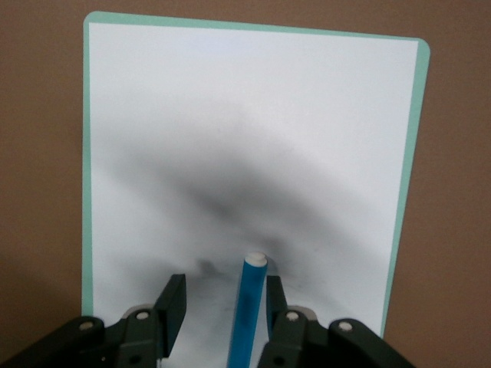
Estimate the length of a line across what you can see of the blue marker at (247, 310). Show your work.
Actual size ≈ 1.5 cm
Edges: (236, 308), (258, 312)
Size in pixels = √((258 − 236)² + (312 − 308)²) = 22 px
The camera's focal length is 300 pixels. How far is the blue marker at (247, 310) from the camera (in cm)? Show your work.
Depth = focal length × actual size ÷ size in pixels = 300 × 1.5 ÷ 22 = 20.5 cm
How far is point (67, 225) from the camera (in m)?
0.210
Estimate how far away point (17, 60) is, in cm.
19.6
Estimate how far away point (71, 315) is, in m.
0.219
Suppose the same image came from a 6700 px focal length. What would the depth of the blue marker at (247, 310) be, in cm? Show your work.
Depth = focal length × actual size ÷ size in pixels = 6700 × 1.5 ÷ 22 = 456.8 cm
